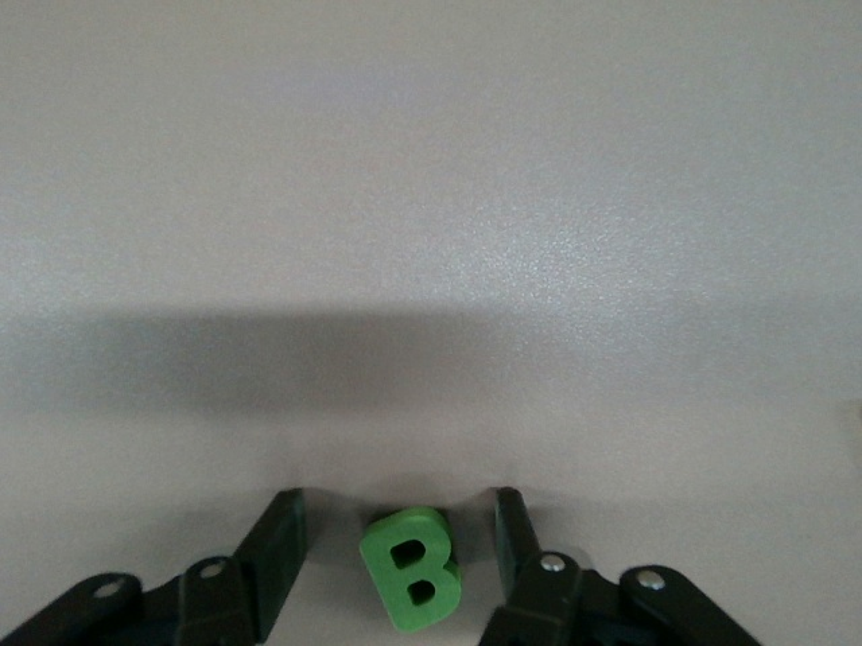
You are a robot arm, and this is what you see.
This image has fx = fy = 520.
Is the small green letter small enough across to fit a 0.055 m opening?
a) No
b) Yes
b
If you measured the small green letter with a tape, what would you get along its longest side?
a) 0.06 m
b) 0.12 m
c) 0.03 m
c
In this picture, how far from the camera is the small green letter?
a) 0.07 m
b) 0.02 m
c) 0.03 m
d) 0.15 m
d
